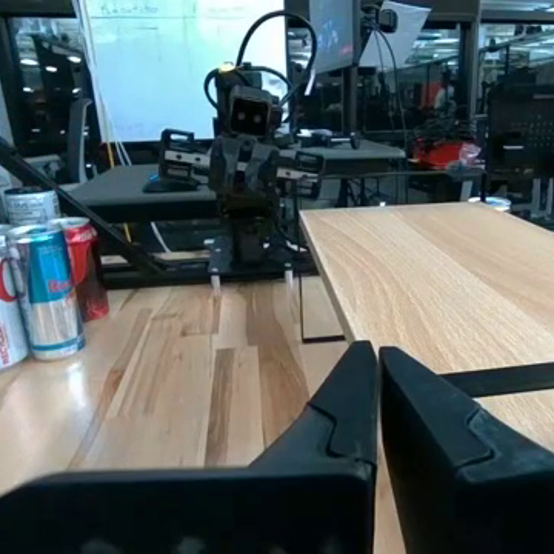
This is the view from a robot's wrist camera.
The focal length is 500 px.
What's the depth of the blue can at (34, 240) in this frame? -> roughly 49 cm
